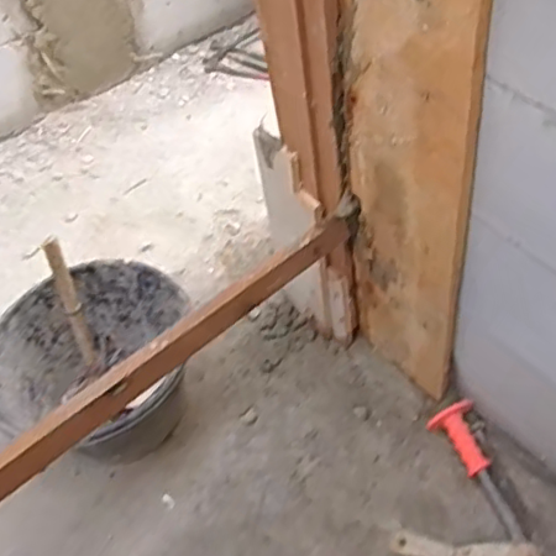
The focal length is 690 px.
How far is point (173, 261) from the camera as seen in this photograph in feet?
4.477

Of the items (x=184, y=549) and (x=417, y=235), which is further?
(x=184, y=549)

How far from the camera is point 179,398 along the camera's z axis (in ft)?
3.845

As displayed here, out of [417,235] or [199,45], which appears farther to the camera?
[199,45]

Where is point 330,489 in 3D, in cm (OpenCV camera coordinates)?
(8.5, 30.1, 106.6)

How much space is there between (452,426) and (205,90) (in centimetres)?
100.1

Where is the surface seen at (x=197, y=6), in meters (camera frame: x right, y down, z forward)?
(-0.196, -0.669, 1.654)

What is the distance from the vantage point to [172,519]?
3.586 ft

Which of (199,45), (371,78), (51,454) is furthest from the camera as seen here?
(199,45)

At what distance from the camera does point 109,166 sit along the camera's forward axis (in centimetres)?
150.1

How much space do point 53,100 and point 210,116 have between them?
0.351 m

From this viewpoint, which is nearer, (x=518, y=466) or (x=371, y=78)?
(x=371, y=78)

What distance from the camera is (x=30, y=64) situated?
149.8 cm

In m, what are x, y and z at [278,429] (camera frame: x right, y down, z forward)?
(0.009, 0.227, 1.134)

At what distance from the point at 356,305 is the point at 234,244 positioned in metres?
0.374

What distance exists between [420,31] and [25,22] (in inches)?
43.06

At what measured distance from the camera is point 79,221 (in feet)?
4.696

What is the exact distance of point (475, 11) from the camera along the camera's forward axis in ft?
1.797

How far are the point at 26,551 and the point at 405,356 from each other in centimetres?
60.0

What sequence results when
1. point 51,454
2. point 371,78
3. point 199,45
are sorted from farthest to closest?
point 199,45 → point 51,454 → point 371,78

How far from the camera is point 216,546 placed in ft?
3.467

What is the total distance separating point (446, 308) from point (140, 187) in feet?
2.548

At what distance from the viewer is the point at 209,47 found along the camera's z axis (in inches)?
67.97
